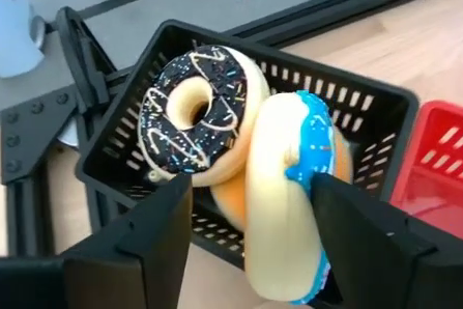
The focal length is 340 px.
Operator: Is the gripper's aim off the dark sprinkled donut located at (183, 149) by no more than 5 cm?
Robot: Yes
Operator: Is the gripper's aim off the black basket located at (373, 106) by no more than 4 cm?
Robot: No
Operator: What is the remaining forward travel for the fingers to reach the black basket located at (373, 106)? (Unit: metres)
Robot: 0.081 m in the pointing direction.
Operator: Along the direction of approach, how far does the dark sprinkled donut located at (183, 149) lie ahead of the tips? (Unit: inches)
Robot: 2.7 in forward.
